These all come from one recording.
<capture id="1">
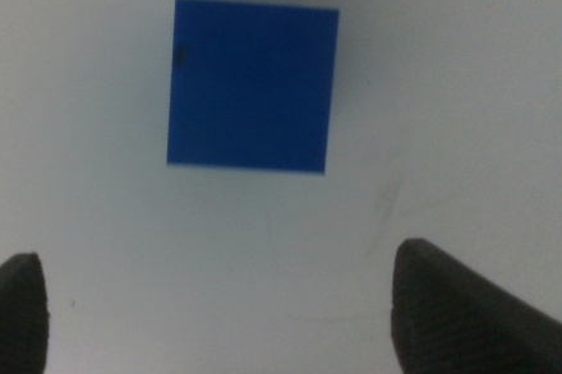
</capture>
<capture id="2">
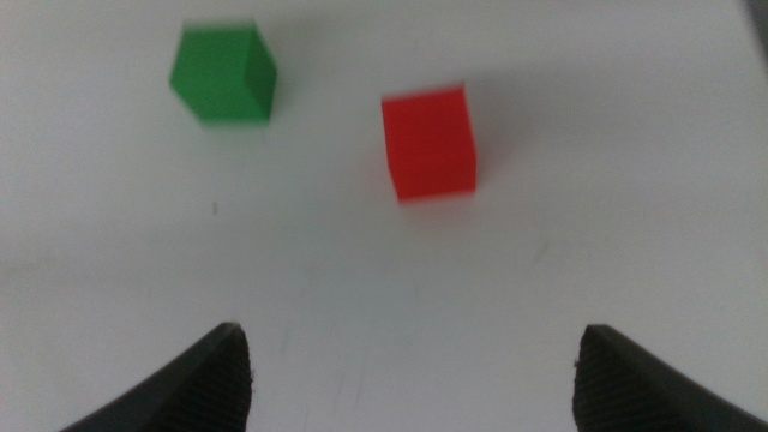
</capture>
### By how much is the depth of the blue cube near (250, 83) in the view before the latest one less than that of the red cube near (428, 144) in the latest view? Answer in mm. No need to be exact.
128 mm

